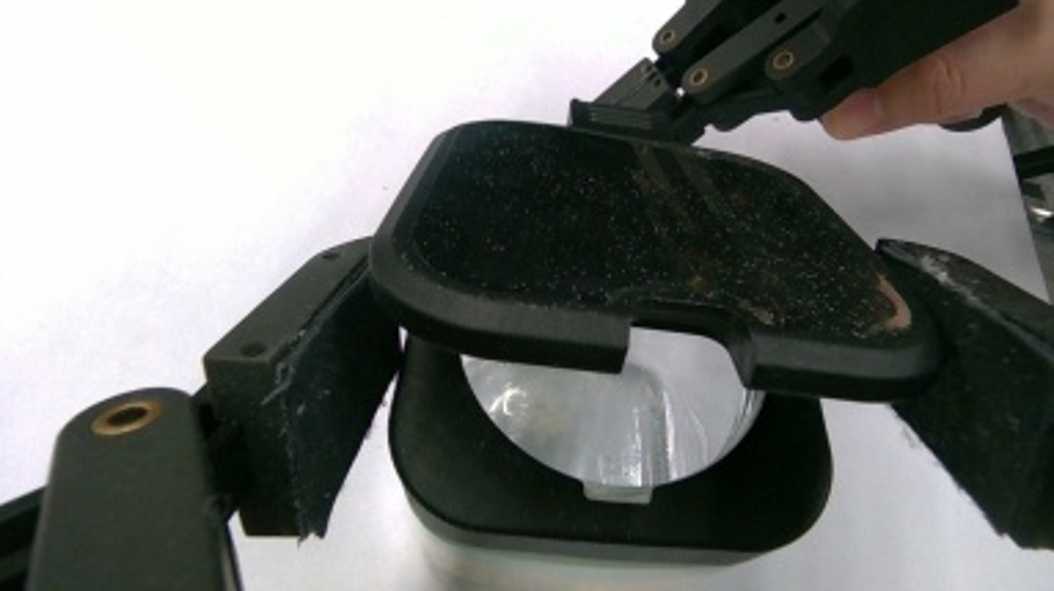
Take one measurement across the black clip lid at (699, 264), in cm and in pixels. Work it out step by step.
Actual span ≈ 6.9 cm
Edge pixels: (383, 225), (902, 289)
Apparent span = √((902 − 383)² + (289 − 225)²) = 523 px
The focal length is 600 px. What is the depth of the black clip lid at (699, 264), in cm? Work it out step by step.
Depth = focal length × actual span ÷ apparent span = 600 × 6.9 ÷ 523 = 7.9 cm
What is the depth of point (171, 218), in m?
0.203
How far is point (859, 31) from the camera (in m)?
0.132
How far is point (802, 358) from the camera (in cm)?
6.8
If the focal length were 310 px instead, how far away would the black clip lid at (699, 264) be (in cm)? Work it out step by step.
Depth = focal length × actual span ÷ apparent span = 310 × 6.9 ÷ 523 = 4.1 cm
